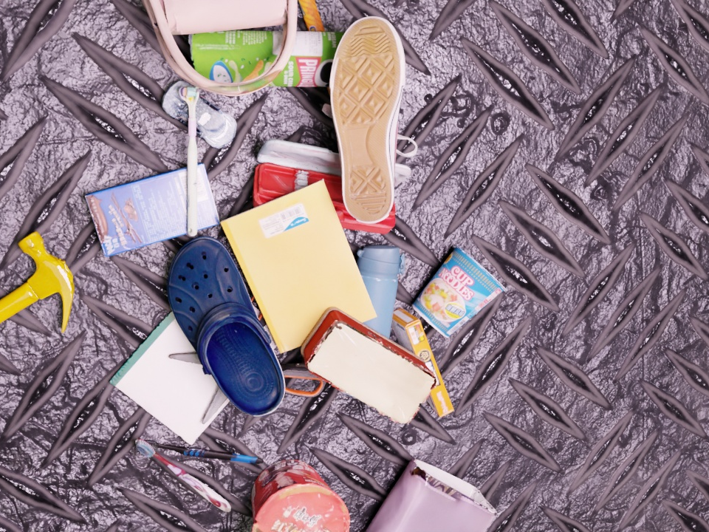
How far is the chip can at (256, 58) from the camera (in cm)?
85.7
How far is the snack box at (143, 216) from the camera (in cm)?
89.1
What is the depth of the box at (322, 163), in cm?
89.7
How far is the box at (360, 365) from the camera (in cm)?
90.1
